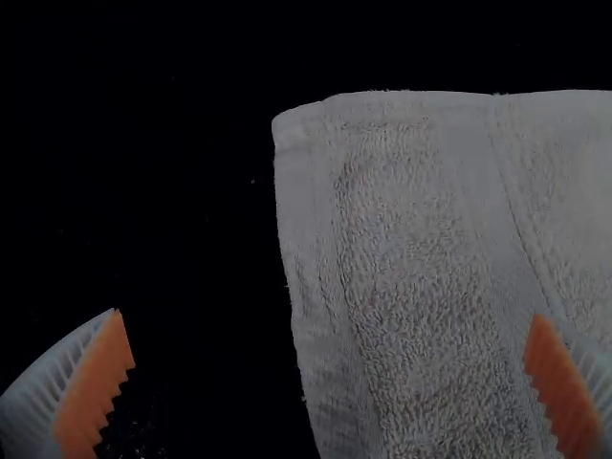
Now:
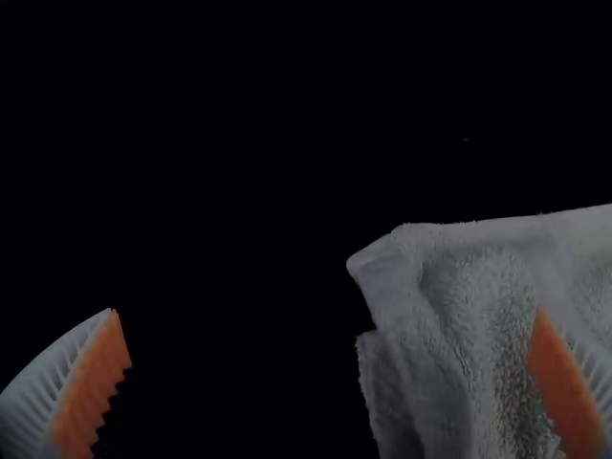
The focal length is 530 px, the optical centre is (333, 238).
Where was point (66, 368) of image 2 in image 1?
on the gripper
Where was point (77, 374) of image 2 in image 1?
on the gripper
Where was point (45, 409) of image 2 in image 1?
on the gripper
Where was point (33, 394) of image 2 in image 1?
on the gripper
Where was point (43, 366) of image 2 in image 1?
on the gripper
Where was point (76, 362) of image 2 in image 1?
on the gripper
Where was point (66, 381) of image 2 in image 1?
on the gripper
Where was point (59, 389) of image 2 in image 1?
on the gripper
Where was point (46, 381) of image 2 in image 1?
on the gripper
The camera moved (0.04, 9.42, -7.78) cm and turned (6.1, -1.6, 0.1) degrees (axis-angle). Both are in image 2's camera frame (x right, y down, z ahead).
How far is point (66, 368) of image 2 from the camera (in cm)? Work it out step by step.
In image 1: it moves with the camera, so can't triangulate
Estimated depth ≈ 9.1 cm
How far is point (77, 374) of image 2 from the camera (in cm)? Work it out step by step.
In image 1: it moves with the camera, so can't triangulate
Estimated depth ≈ 9.1 cm
